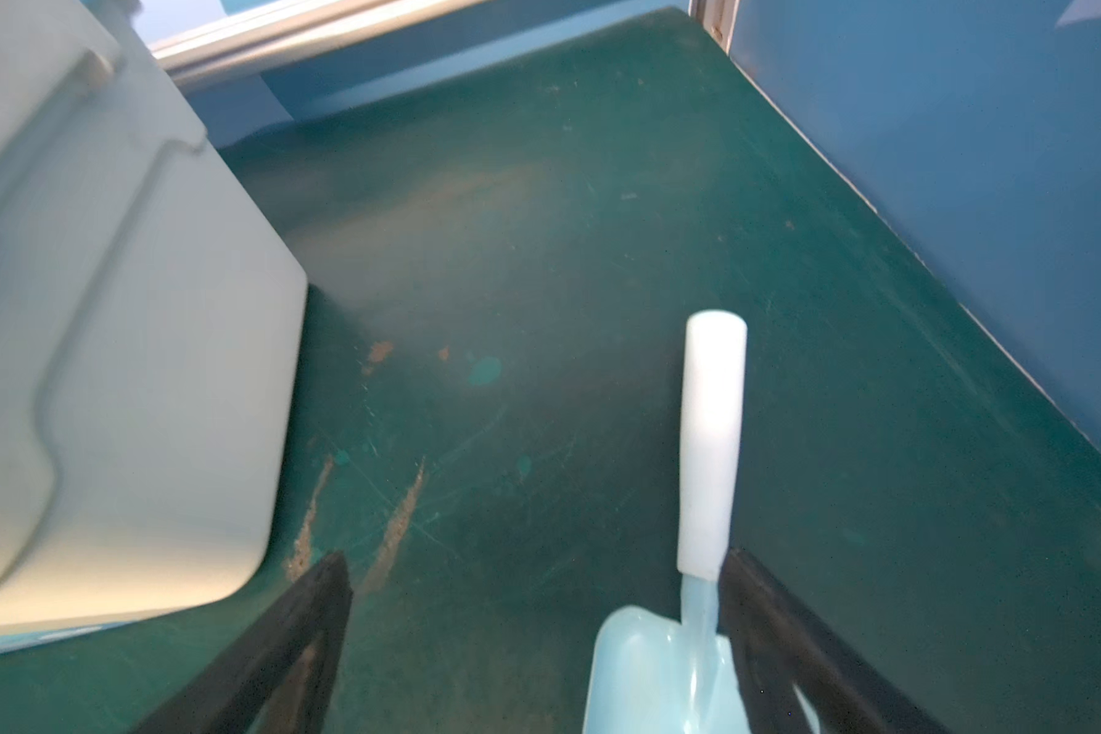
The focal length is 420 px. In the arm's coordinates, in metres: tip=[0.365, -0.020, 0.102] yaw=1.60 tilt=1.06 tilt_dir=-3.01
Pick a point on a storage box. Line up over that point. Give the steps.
Storage box: pixel (90, 378)
Spot straight below the gripper: (561, 595)
Error right in the image ≈ -0.136 m
Error up in the image ≈ 0.053 m
Image right, in the arm's axes = (cos(yaw), sin(yaw)) = (cos(1.60), sin(1.60)) = (-0.029, 1.000)
Image up, in the arm's axes = (-sin(yaw), cos(yaw)) = (-1.000, -0.029)
Move = error right × image right + error up × image up = -0.136 × (-0.029, 1.000) + 0.053 × (-1.000, -0.029) = (-0.049, -0.138) m
Target = tip + move = (0.365, -0.020) + (-0.049, -0.138) = (0.316, -0.158) m
Length of the move = √((-0.049)² + (-0.138)²) = 0.146 m
Lined up already (within 0.02 m)? 0.146 ≥ 0.02, so no
